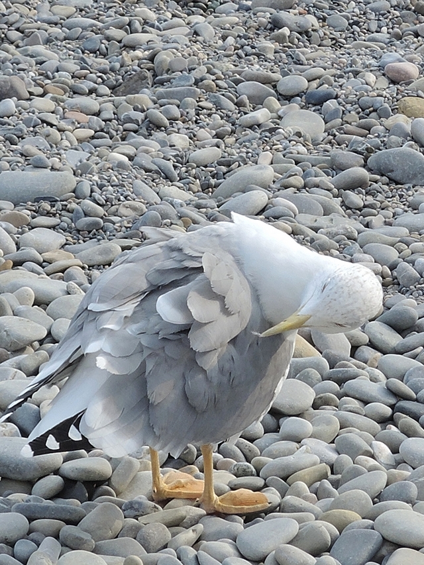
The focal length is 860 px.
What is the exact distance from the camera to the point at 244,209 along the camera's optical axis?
5.39 meters

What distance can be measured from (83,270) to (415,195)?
2.38 m

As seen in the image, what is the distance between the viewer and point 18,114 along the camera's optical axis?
6.45 m

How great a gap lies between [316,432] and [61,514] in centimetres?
114

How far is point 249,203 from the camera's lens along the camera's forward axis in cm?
540

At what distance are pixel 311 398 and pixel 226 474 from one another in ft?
1.82

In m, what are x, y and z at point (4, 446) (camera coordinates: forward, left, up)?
(3.36, 0.81, -0.64)

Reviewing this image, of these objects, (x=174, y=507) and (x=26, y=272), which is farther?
(x=26, y=272)

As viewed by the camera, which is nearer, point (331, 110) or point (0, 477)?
point (0, 477)

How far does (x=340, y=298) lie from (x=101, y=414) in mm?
874

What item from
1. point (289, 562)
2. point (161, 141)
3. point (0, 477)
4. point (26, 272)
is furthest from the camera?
point (161, 141)

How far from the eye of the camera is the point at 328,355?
4.25 meters

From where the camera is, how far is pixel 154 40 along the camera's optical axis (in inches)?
299

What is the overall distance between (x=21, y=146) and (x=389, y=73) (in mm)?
3080

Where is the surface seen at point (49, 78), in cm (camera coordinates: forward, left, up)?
(705, 133, 167)

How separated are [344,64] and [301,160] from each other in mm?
1663

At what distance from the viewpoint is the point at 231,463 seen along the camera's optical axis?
3607 millimetres

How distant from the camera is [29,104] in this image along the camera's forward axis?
260 inches

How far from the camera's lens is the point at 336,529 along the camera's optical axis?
305cm

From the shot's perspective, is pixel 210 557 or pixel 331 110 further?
pixel 331 110

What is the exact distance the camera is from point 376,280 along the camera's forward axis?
298cm

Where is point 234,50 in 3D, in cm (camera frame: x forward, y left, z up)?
(755, -20, 204)

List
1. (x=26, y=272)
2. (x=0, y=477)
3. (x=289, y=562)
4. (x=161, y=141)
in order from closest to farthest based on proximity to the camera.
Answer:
(x=289, y=562)
(x=0, y=477)
(x=26, y=272)
(x=161, y=141)
